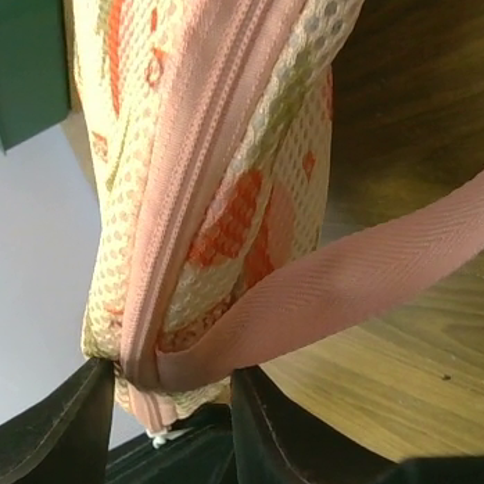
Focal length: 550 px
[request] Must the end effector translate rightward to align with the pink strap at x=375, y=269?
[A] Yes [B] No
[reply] [A] Yes
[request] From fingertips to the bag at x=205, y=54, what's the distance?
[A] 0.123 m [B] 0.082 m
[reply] [B] 0.082 m
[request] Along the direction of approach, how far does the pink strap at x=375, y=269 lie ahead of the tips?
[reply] 0.007 m
